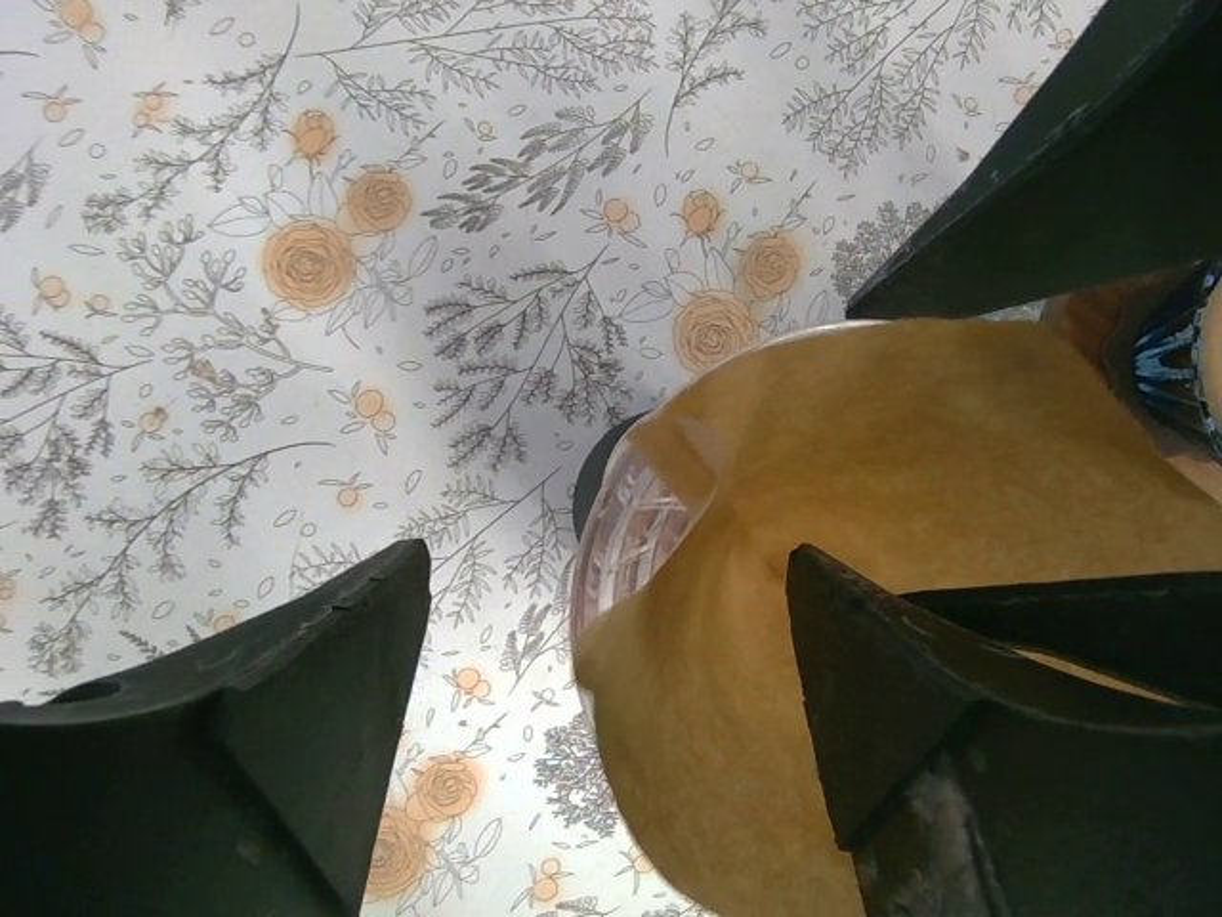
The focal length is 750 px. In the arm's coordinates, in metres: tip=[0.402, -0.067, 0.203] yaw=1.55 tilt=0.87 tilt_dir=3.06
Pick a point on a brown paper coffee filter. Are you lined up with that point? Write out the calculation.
Brown paper coffee filter: at (944, 453)
Spot straight below the gripper: (604, 562)
Offset right in the image ≈ 0.062 m
Offset up in the image ≈ 0.022 m
Image right, in the arm's axes = (cos(yaw), sin(yaw)) = (cos(1.55), sin(1.55)) = (0.021, 1.000)
Image up, in the arm's axes = (-sin(yaw), cos(yaw)) = (-1.000, 0.021)
Move = offset right · image right + offset up · image up = 0.062 · (0.021, 1.000) + 0.022 · (-1.000, 0.021) = (-0.021, 0.062) m
Target = tip + move = (0.402, -0.067) + (-0.021, 0.062) = (0.381, -0.005) m
Distance to move = √((-0.021)² + 0.062²) = 0.065 m
Lined up (within 0.02 m)? 0.065 ≥ 0.02, so no
